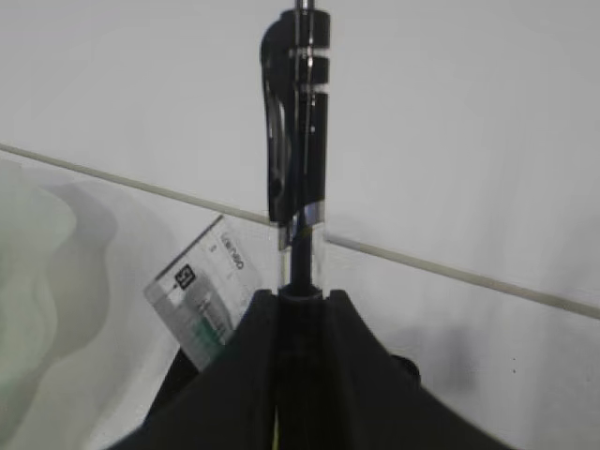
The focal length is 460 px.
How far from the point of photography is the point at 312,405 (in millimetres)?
104

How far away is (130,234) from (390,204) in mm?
178

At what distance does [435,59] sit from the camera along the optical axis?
0.41m

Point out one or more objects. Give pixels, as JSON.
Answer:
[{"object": "clear ruler", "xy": [204, 292]}]

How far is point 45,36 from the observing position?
493 mm

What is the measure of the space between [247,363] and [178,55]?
1.376 feet

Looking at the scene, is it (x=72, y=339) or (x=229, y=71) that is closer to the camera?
(x=72, y=339)

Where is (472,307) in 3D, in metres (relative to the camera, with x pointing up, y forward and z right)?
(-0.056, 0.259, 0.095)

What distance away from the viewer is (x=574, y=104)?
35.5 centimetres

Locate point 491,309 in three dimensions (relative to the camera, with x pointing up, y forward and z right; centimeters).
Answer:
(-5.7, 25.7, 10.5)

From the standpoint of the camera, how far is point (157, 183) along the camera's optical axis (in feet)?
1.13

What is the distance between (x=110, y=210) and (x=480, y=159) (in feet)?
0.88

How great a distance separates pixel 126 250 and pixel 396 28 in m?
0.32

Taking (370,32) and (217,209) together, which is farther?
(370,32)

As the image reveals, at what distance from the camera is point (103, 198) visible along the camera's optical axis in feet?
1.11

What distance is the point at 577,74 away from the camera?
37.6cm

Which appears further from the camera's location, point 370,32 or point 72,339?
point 370,32

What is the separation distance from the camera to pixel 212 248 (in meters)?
0.12
